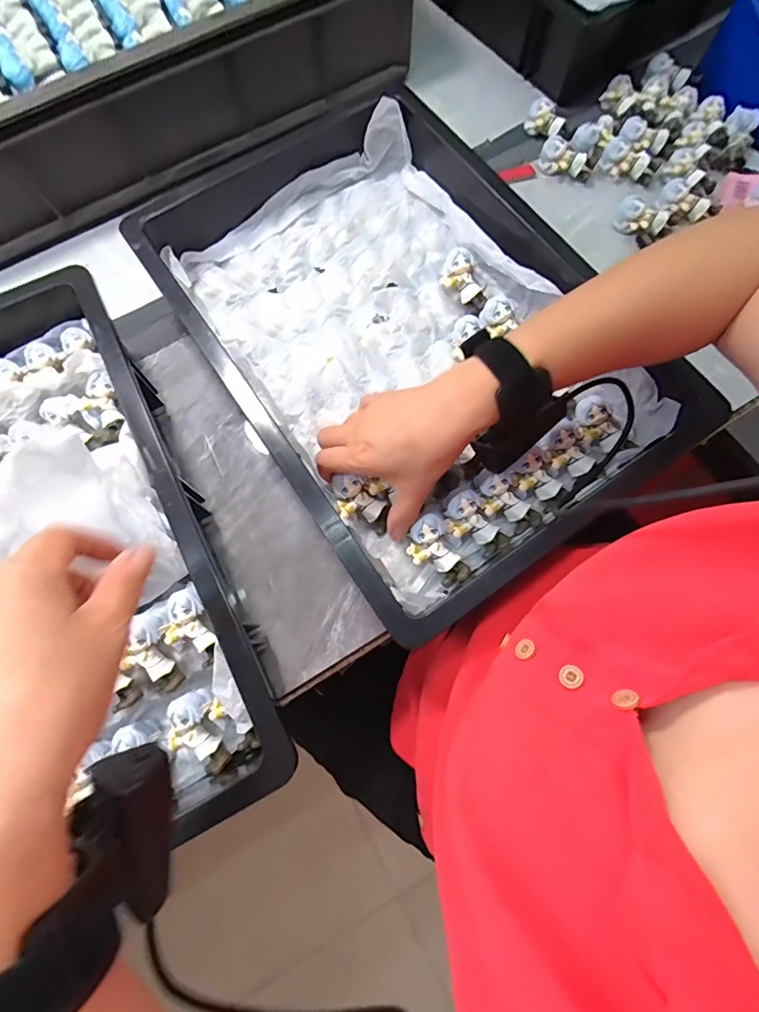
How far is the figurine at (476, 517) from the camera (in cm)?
37.2
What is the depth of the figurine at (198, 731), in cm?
35.0
